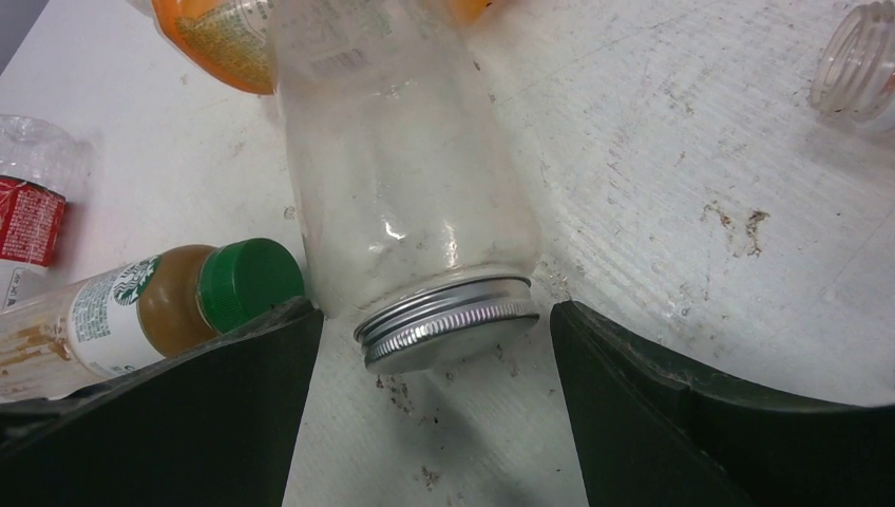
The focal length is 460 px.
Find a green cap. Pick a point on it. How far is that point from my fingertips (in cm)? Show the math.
Where the fingertips would meet: pixel (434, 309), depth ≈ 14.9 cm
Green cap: pixel (250, 277), depth ≈ 17.2 cm
Forward = object depth − fingertip depth = 17.2 − 14.9 = 2.3 cm
Right of the fingertips ≈ -7.0 cm
Down from the fingertips ≈ -0.9 cm
Total distance = √(forward² + right² + down²) = √(2.3² + (-7.0)² + (-0.9)²) = 7.4 cm
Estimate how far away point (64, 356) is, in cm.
19.4
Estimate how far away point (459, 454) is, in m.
0.164
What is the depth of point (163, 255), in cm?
18.5
